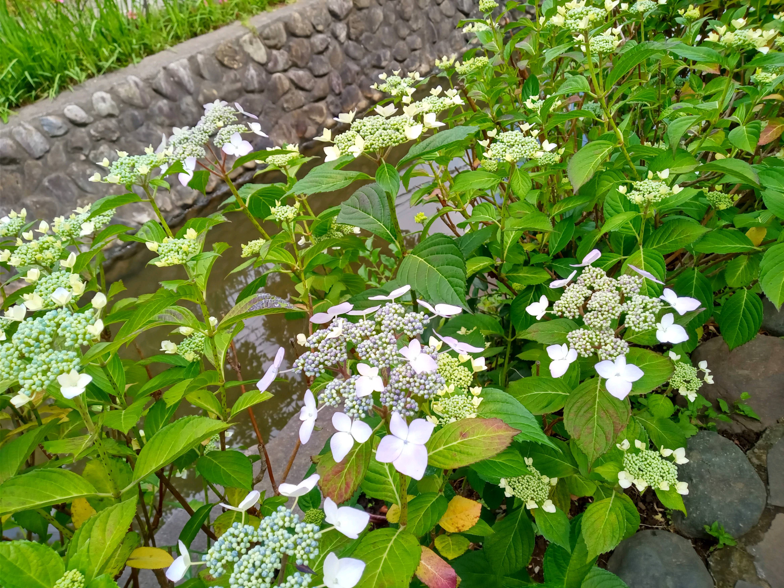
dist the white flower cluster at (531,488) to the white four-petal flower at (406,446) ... 28.6 cm.
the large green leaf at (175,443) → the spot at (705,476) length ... 84.7 cm.
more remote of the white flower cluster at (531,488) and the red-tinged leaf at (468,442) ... The white flower cluster.
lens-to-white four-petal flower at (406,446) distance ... 45.7 cm.
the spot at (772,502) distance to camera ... 88.0 cm.
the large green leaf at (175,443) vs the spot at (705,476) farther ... The spot at (705,476).
